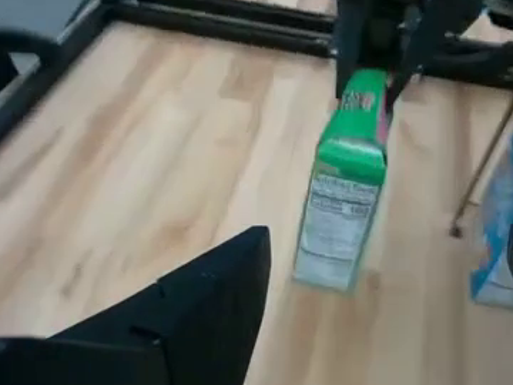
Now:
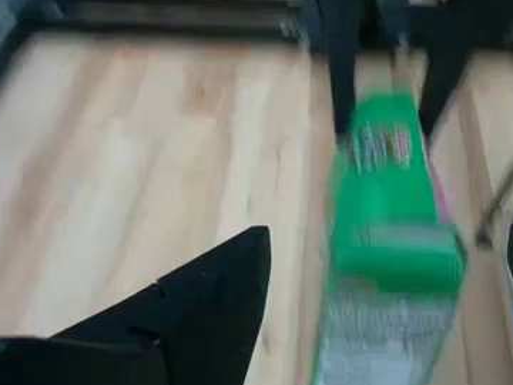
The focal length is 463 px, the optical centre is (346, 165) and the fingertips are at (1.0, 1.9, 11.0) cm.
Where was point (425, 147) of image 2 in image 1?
[383, 106]
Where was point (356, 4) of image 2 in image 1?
[361, 23]
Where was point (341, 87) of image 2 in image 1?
[343, 76]
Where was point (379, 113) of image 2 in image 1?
[359, 82]
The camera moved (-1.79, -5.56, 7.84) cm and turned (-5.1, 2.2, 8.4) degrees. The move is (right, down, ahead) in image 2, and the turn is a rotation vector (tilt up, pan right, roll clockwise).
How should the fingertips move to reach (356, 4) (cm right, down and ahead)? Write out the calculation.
Match in image 1: (361, 23)
Lens distortion: small
Corrected for the turn = (361, 23) rotated by (5.1, -2.2, -8.4) degrees = (319, -23)
Shift in x = 319 − 356 = -37 px
Pixels from centre = 319 − 346 = -27 px
Depth = (focal length × move right − pixels from centre × move ahead) / shift = (463 × (-1.79) − (-27) × 7.84) / (-37) = (-828.77 − (-211.68)) / (-37) = -617.09 / (-37) = 16.7 cm
Right of the camera = (x − centre x) × depth / focal length = (356 − 346) × 16.7 / 463 = 0.4 cm
Down from the camera = (y − centre y) × depth / focal length = (4 − 165) × 16.7 / 463 = -5.8 cm
From the fingertips = (right, down, depth) − fingertips = (0.4, -5.8, 16.7) − (1.0, 1.9, 11.0) = (-0.6, -7.7, 5.7) cm
If I closed now, would that point be between the fingertips? no
